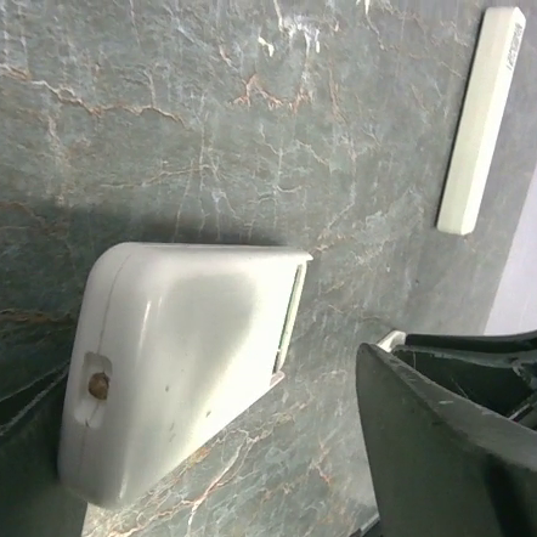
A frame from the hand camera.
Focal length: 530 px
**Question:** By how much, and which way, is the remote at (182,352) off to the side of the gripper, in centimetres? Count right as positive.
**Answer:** -1.1

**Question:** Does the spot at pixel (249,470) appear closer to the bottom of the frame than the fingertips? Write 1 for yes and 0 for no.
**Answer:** 1

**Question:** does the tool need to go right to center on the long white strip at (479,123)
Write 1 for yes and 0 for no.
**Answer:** 1

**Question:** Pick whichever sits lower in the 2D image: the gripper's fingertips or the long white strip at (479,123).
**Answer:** the gripper's fingertips

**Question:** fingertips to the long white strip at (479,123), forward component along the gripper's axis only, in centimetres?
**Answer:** 23.2

